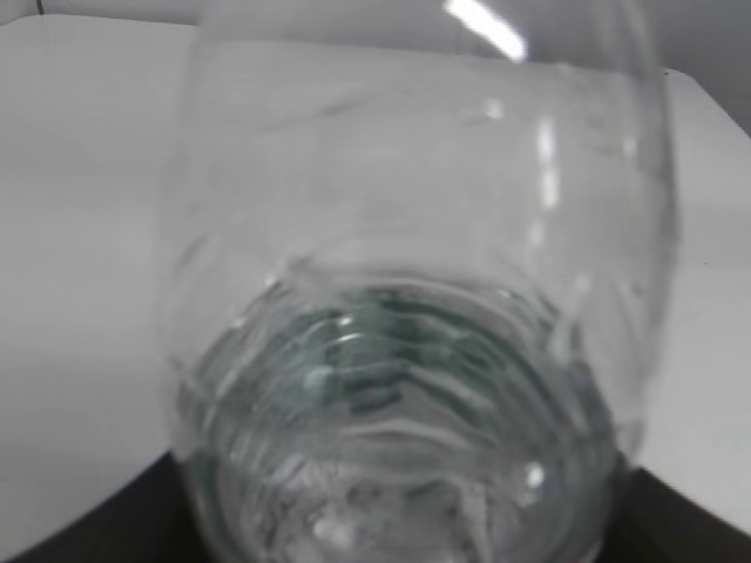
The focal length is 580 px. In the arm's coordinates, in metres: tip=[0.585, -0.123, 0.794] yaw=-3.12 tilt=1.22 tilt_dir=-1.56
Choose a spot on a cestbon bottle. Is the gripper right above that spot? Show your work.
Cestbon bottle: pixel (411, 293)
Going straight down, the gripper lands at: (379, 553)
Offset right in the picture ≈ 0.012 m
Offset up in the picture ≈ 0.099 m
Picture right, in the arm's axes = (cos(yaw), sin(yaw)) = (cos(-3.12), sin(-3.12)) = (-1.000, -0.022)
Picture up, in the arm's axes = (-sin(yaw), cos(yaw)) = (0.022, -1.000)
Move = offset right × picture right + offset up × picture up = 0.012 × (-1.000, -0.022) + 0.099 × (0.022, -1.000) = (-0.010, -0.099) m
Target = tip + move = (0.585, -0.123) + (-0.010, -0.099) = (0.575, -0.222) m
Distance to move = √((-0.010)² + (-0.099)²) = 0.100 m
Lined up (within 0.02 m)? 0.100 ≥ 0.02, so no
